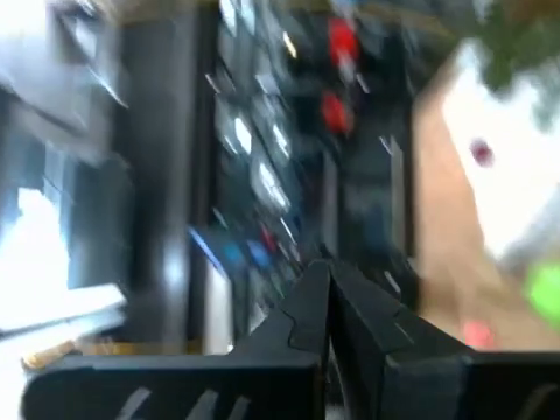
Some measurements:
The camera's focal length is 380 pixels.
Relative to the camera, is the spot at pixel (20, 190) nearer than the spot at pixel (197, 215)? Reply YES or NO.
YES.
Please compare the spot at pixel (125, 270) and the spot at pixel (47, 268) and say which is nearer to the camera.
spot at pixel (47, 268)
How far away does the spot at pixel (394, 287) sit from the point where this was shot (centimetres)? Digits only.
75
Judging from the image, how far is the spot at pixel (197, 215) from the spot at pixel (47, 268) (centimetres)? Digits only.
118
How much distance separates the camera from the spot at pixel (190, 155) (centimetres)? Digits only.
322
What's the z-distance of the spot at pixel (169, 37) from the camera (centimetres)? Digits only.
339
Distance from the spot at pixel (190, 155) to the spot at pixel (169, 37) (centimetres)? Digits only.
111
